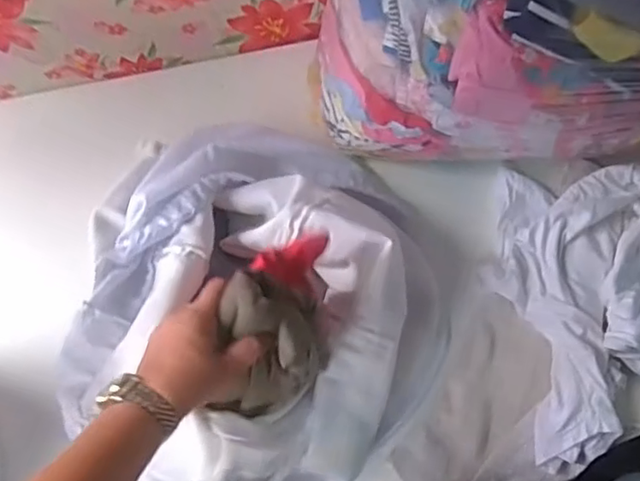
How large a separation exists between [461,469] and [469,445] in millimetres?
29

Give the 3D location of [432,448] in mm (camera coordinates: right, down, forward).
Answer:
(131, 243, 683)

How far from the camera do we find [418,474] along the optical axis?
67.9cm

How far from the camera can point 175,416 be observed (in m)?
0.48

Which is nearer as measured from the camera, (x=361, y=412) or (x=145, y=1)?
(x=361, y=412)

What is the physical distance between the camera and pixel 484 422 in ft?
2.25

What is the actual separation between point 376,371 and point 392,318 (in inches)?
2.30

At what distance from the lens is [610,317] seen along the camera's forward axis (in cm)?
66.2

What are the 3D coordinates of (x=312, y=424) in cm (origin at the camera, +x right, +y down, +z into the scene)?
(-0.7, 19.1, 62.0)

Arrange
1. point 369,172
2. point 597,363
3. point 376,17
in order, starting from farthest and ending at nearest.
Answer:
1. point 369,172
2. point 597,363
3. point 376,17

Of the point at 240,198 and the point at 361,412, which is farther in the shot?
the point at 240,198

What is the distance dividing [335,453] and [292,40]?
54.2 centimetres

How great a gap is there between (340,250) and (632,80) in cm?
32.2

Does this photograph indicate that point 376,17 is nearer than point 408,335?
Yes

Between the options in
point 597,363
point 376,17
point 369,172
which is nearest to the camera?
point 376,17

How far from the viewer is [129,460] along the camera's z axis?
0.44 meters

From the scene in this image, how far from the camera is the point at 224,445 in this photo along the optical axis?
0.54m

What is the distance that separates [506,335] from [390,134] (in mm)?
273

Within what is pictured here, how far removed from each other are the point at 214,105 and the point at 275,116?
0.291ft

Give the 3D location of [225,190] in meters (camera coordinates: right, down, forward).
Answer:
(-0.105, -0.056, 0.705)

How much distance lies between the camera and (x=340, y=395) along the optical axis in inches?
23.88

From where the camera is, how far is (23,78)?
825 mm

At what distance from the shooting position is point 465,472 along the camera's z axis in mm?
674
